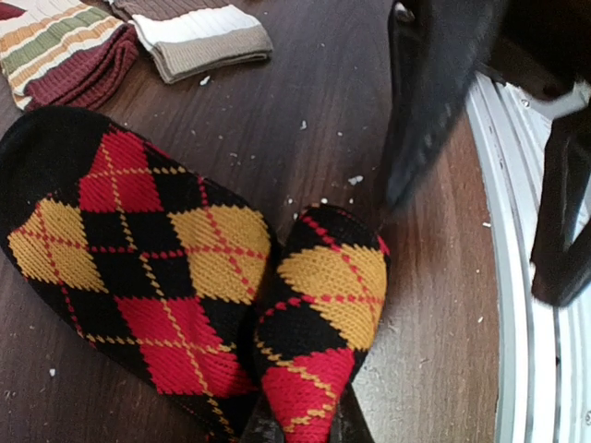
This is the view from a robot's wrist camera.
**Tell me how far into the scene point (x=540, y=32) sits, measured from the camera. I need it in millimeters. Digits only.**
64

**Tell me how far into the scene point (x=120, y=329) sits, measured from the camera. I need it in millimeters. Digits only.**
90

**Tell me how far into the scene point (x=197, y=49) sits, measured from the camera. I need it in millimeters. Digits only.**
154

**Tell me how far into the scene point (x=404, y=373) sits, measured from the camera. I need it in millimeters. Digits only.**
116

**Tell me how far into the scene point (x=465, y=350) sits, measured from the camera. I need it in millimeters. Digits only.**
126

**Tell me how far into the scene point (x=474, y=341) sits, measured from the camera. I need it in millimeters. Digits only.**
129

